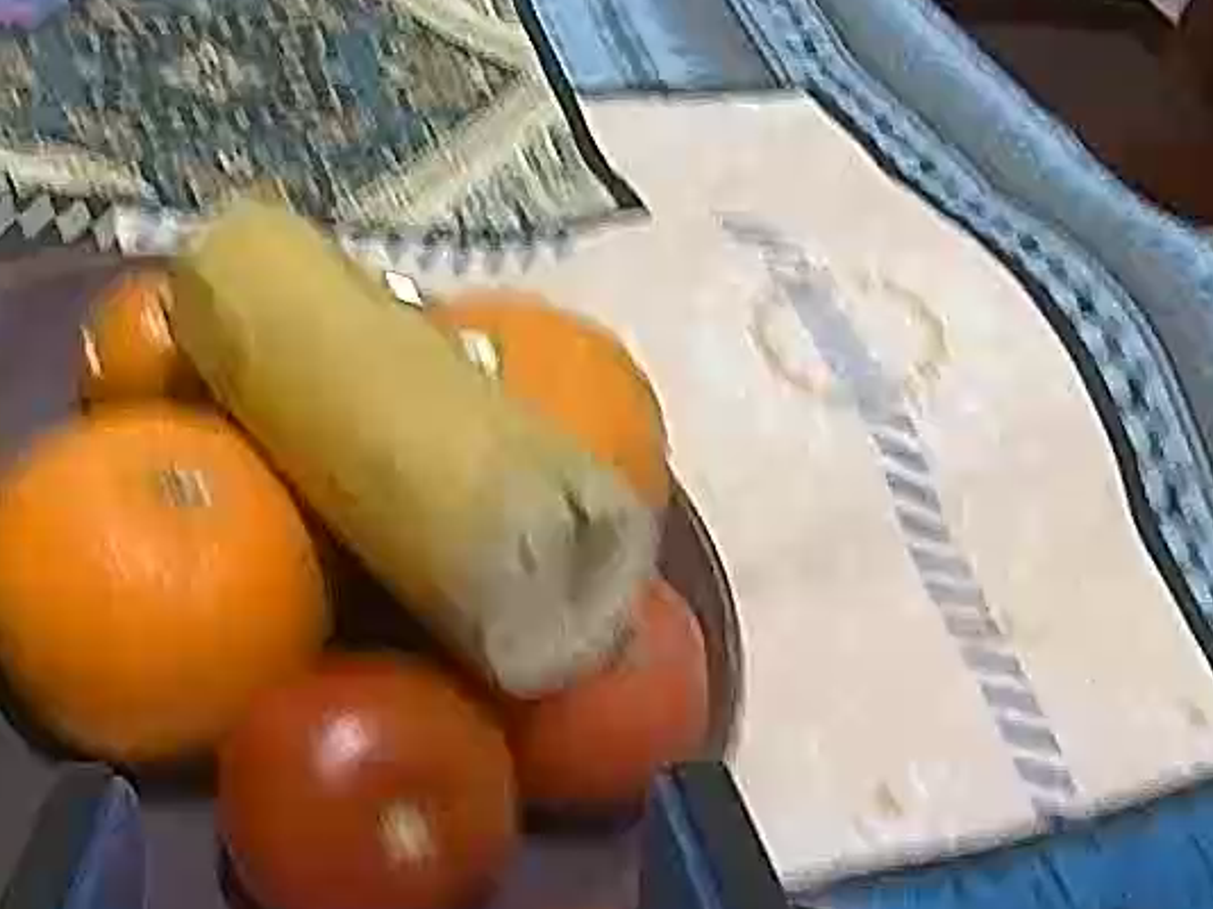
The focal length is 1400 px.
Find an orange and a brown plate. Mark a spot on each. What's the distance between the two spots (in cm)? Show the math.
Orange: pixel (148, 573), depth ≈ 22.9 cm
Brown plate: pixel (566, 891), depth ≈ 24.0 cm
Difference in the image plane ≈ 9.2 cm
Depth difference = 24.0 - 22.9 = 1.1 cm
Straight-line distance = sqrt(difference in the image plane^2 + depth difference^2) = sqrt(9.2^2 + 1.1^2) = 9.3 cm
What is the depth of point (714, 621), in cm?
29.4
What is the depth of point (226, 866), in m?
0.237
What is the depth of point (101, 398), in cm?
29.6
